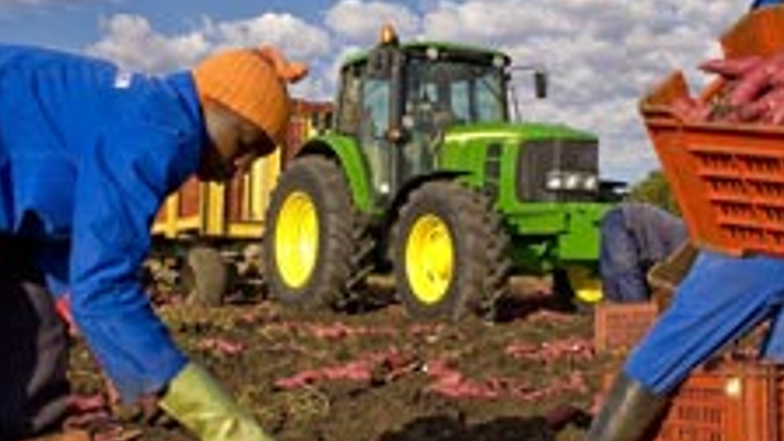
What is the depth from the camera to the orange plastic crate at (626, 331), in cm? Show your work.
Edge pixels: (593, 320), (656, 320)
Real span parallel to the image plane ≈ 30.3 cm
Span in pixels = 656 - 593 = 63 px
Focal length ≈ 1330 px
Distance = focal length * real span / span in pixels = 1330 * 30.3 / 63 = 639.7 cm
